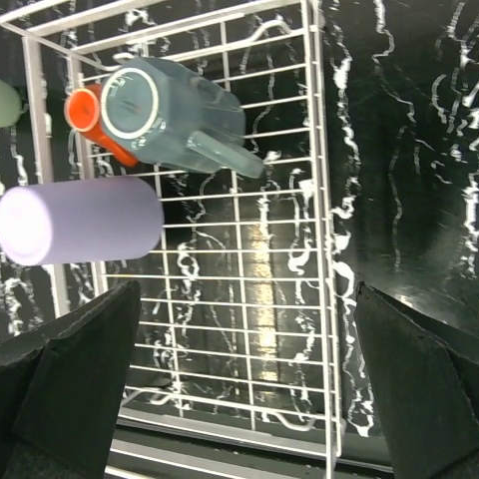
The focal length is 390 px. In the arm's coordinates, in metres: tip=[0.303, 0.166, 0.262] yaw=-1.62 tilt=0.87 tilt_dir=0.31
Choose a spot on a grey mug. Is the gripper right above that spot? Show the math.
Grey mug: at (166, 110)
Where the gripper would land: (346, 245)
Error right in the picture ≈ -0.094 m
Error up in the picture ≈ 0.099 m
Picture right, in the arm's axes = (cos(yaw), sin(yaw)) = (cos(-1.62), sin(-1.62)) = (-0.049, -0.999)
Picture up, in the arm's axes = (-sin(yaw), cos(yaw)) = (0.999, -0.049)
Move = error right * picture right + error up * picture up = -0.094 * (-0.049, -0.999) + 0.099 * (0.999, -0.049) = (0.104, 0.089) m
Target = tip + move = (0.303, 0.166) + (0.104, 0.089) = (0.407, 0.255) m
Length of the move = sqrt(0.104^2 + 0.089^2) = 0.137 m
Lined up (within 0.02 m)? 0.137 >= 0.02, so no
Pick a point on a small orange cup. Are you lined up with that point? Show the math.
Small orange cup: at (88, 112)
Where the gripper would land: (346, 245)
Error right in the picture ≈ -0.211 m
Error up in the picture ≈ 0.123 m
Picture right, in the arm's axes = (cos(yaw), sin(yaw)) = (cos(-1.62), sin(-1.62)) = (-0.049, -0.999)
Picture up, in the arm's axes = (-sin(yaw), cos(yaw)) = (0.999, -0.049)
Move = error right * picture right + error up * picture up = -0.211 * (-0.049, -0.999) + 0.123 * (0.999, -0.049) = (0.133, 0.205) m
Target = tip + move = (0.303, 0.166) + (0.133, 0.205) = (0.436, 0.371) m
Length of the move = sqrt(0.133^2 + 0.205^2) = 0.244 m
Lined up (within 0.02 m)? 0.244 >= 0.02, so no
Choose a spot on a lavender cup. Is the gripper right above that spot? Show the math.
Lavender cup: at (76, 220)
Where the gripper would land: (346, 245)
Error right in the picture ≈ -0.181 m
Error up in the picture ≈ 0.027 m
Picture right, in the arm's axes = (cos(yaw), sin(yaw)) = (cos(-1.62), sin(-1.62)) = (-0.049, -0.999)
Picture up, in the arm's axes = (-sin(yaw), cos(yaw)) = (0.999, -0.049)
Move = error right * picture right + error up * picture up = -0.181 * (-0.049, -0.999) + 0.027 * (0.999, -0.049) = (0.036, 0.179) m
Target = tip + move = (0.303, 0.166) + (0.036, 0.179) = (0.339, 0.345) m
Length of the move = sqrt(0.036^2 + 0.179^2) = 0.183 m
Lined up (within 0.02 m)? 0.183 >= 0.02, so no
